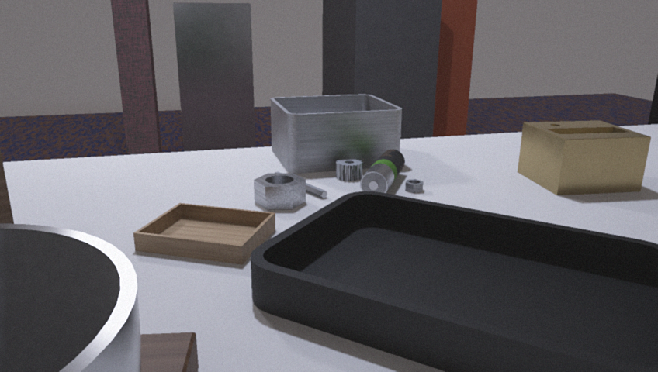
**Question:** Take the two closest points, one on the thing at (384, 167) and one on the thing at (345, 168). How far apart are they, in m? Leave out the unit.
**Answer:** 0.010

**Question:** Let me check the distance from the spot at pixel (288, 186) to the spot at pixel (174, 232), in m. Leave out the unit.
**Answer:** 0.083

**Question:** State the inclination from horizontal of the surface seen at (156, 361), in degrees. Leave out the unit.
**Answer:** 0

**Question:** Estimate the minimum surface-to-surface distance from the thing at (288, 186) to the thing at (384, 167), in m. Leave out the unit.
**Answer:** 0.041

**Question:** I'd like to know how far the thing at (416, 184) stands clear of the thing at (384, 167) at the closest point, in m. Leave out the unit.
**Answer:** 0.009

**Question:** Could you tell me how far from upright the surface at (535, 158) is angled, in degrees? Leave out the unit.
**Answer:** 0

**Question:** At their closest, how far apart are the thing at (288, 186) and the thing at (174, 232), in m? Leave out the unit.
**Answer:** 0.031

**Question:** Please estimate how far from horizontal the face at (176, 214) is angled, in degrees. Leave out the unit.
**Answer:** 89

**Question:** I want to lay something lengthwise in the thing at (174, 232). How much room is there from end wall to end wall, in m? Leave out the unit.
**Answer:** 0.063

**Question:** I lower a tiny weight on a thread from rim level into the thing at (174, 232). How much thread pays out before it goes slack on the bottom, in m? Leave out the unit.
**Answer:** 0.009

